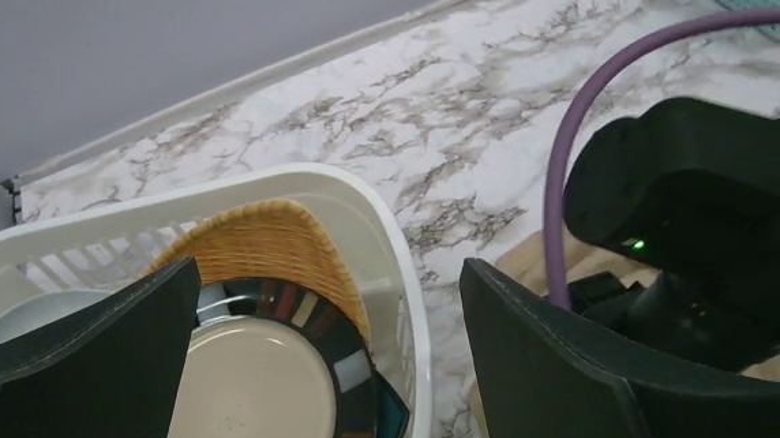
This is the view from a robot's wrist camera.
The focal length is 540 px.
How far to the side of the end effector does the cloth at (521, 264) lie (cm)?
18.4cm right
Given the gripper's current pointing direction, how far ahead of the fingertips is the cloth at (521, 264) (cm)?
approx. 22.0cm
